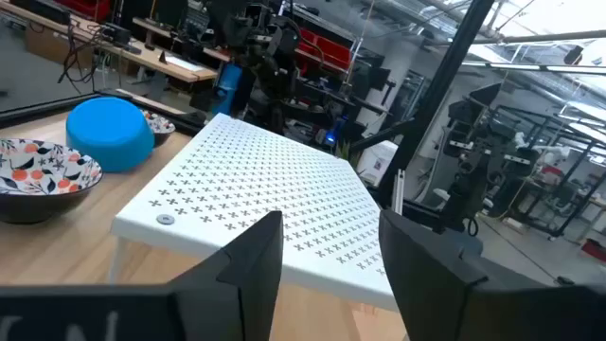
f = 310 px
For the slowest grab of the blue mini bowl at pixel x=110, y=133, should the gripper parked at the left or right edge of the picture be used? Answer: right
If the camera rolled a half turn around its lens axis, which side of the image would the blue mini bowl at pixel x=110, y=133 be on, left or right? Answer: right
